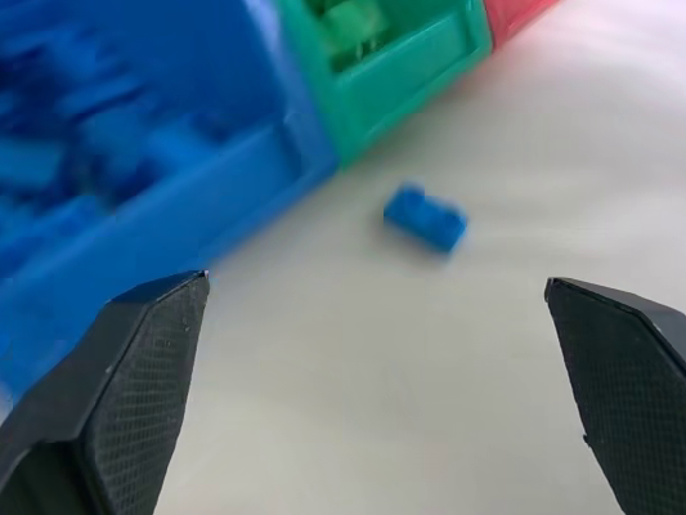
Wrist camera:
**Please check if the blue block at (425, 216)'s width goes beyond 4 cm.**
No

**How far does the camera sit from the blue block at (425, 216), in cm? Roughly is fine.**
Somewhere near 19 cm.

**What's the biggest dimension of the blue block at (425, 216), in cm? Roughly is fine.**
3 cm.

